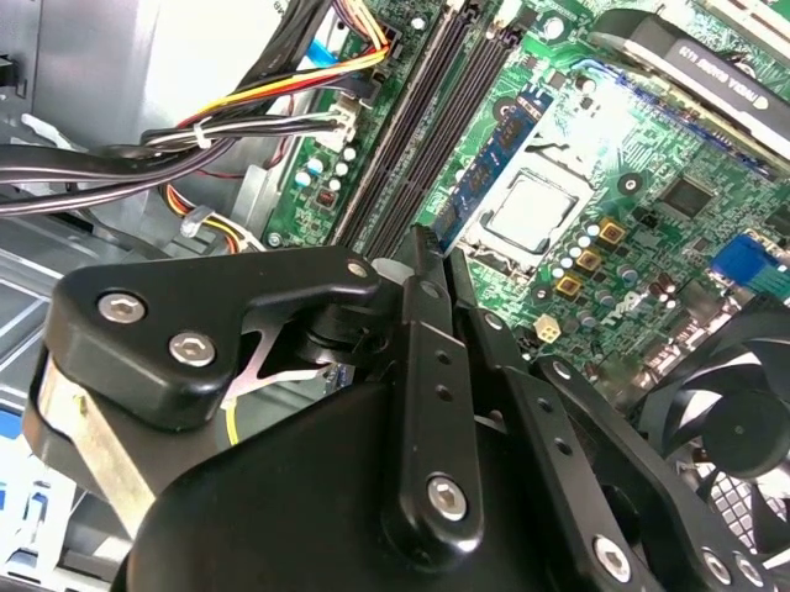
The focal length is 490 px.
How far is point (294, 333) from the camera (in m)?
0.114
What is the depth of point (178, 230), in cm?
25.3
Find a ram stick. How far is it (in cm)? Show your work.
Pixel: (494, 160)
Endpoints: (475, 157), (500, 173)
Size in pixels = √((500 - 475)² + (173 - 157)²) = 30 px
Physical size ≈ 1.5 cm
Depth = focal length · physical size / size in pixels = 490 · 1.5 / 30 = 24.5 cm
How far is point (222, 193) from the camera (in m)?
0.277
